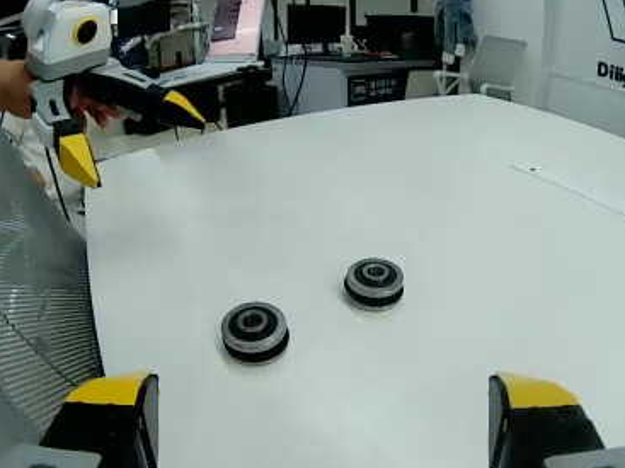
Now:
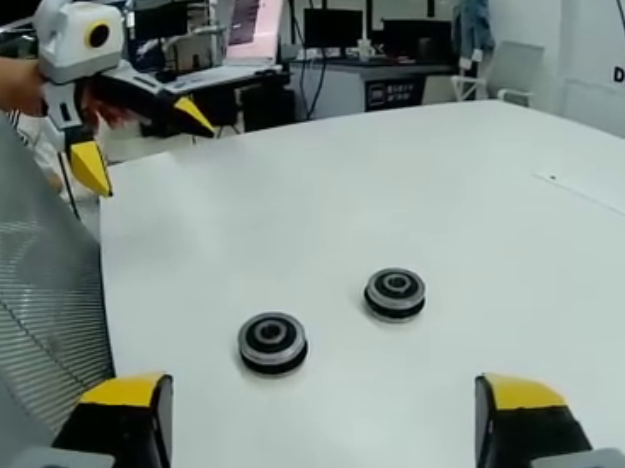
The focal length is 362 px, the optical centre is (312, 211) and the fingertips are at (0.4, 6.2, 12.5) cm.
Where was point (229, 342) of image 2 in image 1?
[212, 332]
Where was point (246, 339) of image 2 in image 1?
[228, 328]
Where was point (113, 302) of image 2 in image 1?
[98, 297]
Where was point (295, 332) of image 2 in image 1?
[276, 321]
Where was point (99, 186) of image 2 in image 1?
[88, 177]
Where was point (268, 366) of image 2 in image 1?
[250, 354]
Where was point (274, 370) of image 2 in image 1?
[256, 358]
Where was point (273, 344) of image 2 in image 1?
[255, 333]
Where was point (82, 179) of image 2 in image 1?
[70, 172]
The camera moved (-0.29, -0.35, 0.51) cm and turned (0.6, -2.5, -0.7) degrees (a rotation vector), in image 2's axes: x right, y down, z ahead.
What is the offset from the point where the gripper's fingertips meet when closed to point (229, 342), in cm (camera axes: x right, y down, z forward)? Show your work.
Match in image 1: (212, 332)
Lens distortion: small
With the camera's turn undone = (212, 332) rotated by (-0.6, 2.5, 0.7) degrees = (227, 334)
Shift in y = 334 − 342 = -8 px, too small to triangulate
Depth ≈ 22.9 cm
Right of the camera ≈ -5.6 cm
Down from the camera ≈ 8.9 cm
From the fingertips = (right, down, depth) − fingertips = (-5.6, 8.9, 22.9) − (0.4, 6.2, 12.5) = (-6.0, 2.7, 10.4) cm
Would the fingertips close on that exact spot? no
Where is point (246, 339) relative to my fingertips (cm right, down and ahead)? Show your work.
Match in image 1: (228, 328)
Lens distortion: small
With the camera's turn undone = (228, 328) rotated by (-0.6, 2.5, 0.7) degrees = (243, 330)
Shift in y = 330 − 339 = -9 px, too small to triangulate
Depth ≈ 20.8 cm
Right of the camera ≈ -4.0 cm
Down from the camera ≈ 7.8 cm
From the fingertips = (right, down, depth) − fingertips = (-4.0, 7.8, 20.8) − (0.4, 6.2, 12.5) = (-4.4, 1.6, 8.3) cm
Would the fingertips close on that exact spot? no
